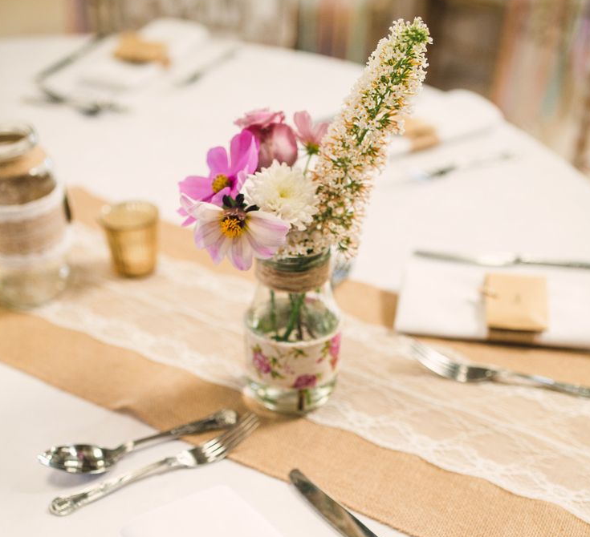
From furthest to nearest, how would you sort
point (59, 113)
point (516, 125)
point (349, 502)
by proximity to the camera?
point (516, 125)
point (59, 113)
point (349, 502)

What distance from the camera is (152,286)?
1.13 metres

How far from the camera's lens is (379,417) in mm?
875

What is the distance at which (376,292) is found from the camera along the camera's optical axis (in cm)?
111

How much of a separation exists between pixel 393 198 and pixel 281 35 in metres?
1.64

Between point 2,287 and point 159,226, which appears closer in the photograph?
point 2,287

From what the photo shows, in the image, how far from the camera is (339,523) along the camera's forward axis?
0.72 meters

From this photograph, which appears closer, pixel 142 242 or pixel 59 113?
pixel 142 242

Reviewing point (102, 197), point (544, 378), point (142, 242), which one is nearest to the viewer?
point (544, 378)

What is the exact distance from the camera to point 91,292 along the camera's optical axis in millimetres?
1112

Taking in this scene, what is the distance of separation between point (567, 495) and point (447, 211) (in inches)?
26.0

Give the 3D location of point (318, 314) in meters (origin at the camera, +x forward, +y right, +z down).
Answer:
(0.86, 0.03, 0.06)

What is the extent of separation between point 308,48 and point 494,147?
1.77 m

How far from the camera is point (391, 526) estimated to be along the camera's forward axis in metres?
0.73

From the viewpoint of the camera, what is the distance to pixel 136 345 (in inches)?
39.5

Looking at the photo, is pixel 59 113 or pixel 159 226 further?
pixel 59 113

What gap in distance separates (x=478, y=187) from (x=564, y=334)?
49 centimetres

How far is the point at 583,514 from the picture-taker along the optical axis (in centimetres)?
74

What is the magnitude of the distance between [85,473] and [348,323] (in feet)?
1.47

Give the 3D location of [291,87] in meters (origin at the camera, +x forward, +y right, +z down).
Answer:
(1.75, -0.01, -0.47)

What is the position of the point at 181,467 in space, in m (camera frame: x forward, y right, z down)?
(0.80, -0.13, 0.23)

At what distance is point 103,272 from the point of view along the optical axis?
116cm

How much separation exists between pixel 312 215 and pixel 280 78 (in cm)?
118
